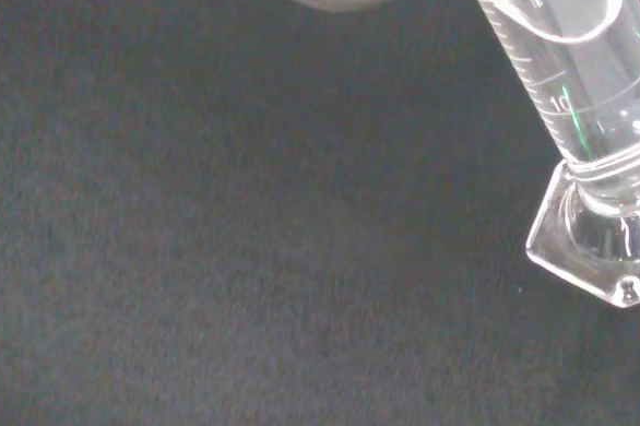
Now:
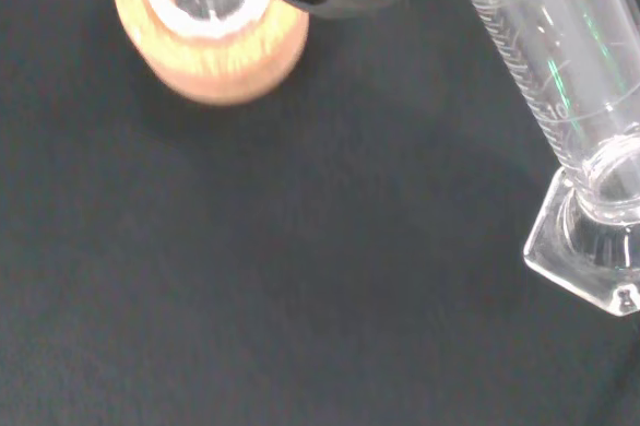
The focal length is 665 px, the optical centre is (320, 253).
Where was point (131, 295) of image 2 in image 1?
[127, 105]
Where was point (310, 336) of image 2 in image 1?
[336, 147]
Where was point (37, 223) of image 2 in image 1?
[8, 21]
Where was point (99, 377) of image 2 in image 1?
[103, 199]
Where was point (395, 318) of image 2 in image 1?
[436, 121]
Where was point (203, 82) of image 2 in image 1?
out of view
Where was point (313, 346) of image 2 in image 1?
[341, 158]
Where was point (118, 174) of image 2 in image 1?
out of view
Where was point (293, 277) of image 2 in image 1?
[314, 77]
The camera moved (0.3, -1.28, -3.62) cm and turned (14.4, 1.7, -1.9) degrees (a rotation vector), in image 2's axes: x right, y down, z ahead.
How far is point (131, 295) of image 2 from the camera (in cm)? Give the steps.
In image 1: (127, 105)
Lens distortion: small
Without the rotation = (127, 105) rotated by (-14.4, -1.7, 1.9) degrees = (113, 267)
Shift in y = 267 - 295 = -28 px
Pixels from centre = 267 - 253 = 14 px
Depth = (focal length × move down - pixels from centre × move ahead) / shift = (665 × (-1.28) - 14 × (-3.62)) / (-28) = (-851.2 - (-50.68)) / (-28) = -800.52 / (-28) = 28.6 cm
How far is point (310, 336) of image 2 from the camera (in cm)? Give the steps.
In image 1: (336, 147)
Lens distortion: small
Without the rotation = (336, 147) rotated by (-14.4, -1.7, 1.9) degrees = (317, 315)
Shift in y = 315 - 336 = -21 px
Pixels from centre = 315 - 253 = 62 px
Depth = (focal length × move down - pixels from centre × move ahead) / shift = (665 × (-1.28) - 62 × (-3.62)) / (-21) = (-851.2 - (-224.44)) / (-21) = -626.76 / (-21) = 29.8 cm
